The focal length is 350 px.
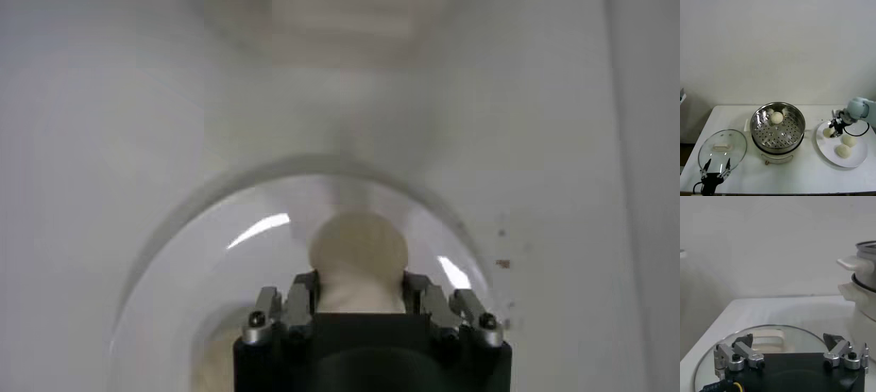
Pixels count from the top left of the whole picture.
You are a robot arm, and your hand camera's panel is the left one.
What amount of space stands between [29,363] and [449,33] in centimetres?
48.8

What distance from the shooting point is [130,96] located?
0.310m

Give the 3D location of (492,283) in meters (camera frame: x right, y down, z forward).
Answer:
(0.153, 0.087, 0.356)

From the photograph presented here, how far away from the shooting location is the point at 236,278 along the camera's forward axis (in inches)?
12.09

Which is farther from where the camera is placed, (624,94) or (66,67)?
(624,94)

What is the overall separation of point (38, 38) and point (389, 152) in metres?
0.330

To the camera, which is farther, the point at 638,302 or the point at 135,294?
the point at 638,302

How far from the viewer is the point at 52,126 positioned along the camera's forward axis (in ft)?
0.978

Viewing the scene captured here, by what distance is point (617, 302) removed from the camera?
379mm

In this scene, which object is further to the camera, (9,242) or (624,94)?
(624,94)

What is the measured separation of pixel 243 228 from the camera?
30.2 cm

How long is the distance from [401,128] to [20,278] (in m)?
0.360

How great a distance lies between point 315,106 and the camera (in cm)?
33.8

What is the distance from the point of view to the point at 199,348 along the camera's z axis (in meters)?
0.298

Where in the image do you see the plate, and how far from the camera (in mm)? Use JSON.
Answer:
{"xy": [212, 277], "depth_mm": 302}

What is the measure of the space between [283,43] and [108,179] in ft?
0.661

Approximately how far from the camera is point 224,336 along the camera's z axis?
0.298m

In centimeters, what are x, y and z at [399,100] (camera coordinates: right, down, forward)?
(5.6, -9.9, 35.3)
